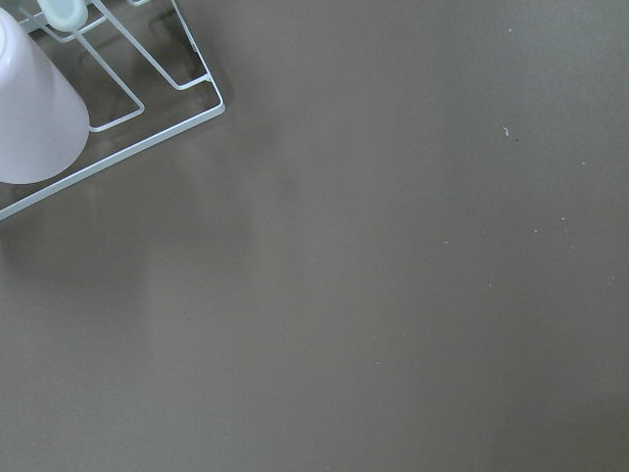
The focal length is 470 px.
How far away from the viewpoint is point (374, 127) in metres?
0.388

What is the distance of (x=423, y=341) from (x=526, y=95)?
220mm

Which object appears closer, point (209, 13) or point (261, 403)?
point (261, 403)

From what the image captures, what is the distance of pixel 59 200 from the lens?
373mm

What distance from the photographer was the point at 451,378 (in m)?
0.373

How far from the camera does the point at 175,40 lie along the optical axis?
38.5 centimetres

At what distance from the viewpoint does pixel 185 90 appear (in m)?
0.382

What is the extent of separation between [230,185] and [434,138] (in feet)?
0.557

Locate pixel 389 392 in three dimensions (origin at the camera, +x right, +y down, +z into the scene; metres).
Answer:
(0.059, 0.123, 0.370)

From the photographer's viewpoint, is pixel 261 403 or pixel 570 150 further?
pixel 570 150

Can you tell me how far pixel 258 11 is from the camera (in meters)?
0.392

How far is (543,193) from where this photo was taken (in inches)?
15.31

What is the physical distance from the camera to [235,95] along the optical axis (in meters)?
0.385

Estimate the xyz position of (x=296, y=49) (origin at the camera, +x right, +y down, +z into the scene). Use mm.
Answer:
(-15, -153, 391)

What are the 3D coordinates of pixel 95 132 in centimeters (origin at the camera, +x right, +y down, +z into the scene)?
(-17.4, -8.2, 37.7)

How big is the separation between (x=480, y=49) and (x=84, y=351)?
1.313 ft

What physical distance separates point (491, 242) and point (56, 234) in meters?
0.345

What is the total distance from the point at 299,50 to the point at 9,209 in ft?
0.849

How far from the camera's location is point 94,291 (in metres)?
0.368

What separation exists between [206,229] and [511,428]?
28.6cm
